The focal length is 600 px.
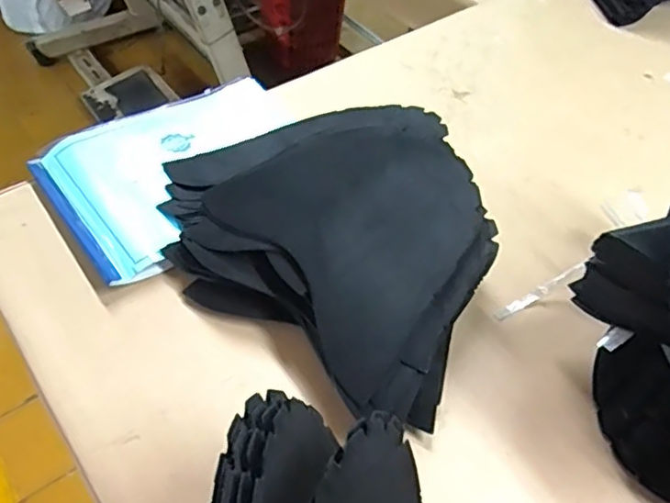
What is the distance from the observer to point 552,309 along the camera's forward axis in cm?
59.6

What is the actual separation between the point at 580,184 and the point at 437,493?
0.430 meters

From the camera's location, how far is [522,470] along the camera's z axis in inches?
19.70

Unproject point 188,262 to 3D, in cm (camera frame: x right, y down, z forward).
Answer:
(-14.5, 1.1, 59.4)

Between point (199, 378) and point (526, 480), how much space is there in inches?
11.48

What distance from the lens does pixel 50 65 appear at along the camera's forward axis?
191.9 centimetres

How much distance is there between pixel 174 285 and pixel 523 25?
65.8 cm

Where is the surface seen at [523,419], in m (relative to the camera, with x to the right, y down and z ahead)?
(0.166, 0.148, 0.527)

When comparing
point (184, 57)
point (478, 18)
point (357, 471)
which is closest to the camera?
point (357, 471)

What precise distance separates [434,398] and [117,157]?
432 mm

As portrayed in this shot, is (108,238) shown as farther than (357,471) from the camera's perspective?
Yes

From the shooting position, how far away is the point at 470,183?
57.8 cm

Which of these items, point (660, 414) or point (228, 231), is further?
point (228, 231)

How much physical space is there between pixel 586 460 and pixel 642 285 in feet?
0.509

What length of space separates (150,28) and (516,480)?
1.894 meters

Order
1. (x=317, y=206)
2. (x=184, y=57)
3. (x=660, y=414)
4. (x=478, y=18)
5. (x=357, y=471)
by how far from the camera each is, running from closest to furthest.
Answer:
(x=357, y=471)
(x=660, y=414)
(x=317, y=206)
(x=478, y=18)
(x=184, y=57)

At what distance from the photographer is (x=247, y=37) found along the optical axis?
6.784ft

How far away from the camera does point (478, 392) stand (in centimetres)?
53.8

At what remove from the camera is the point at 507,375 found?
1.811 feet

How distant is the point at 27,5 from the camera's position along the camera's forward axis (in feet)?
6.207

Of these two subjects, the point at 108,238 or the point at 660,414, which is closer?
the point at 660,414

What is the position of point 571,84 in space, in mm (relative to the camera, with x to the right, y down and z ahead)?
(327, -231, 829)

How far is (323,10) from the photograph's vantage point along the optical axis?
1836 millimetres
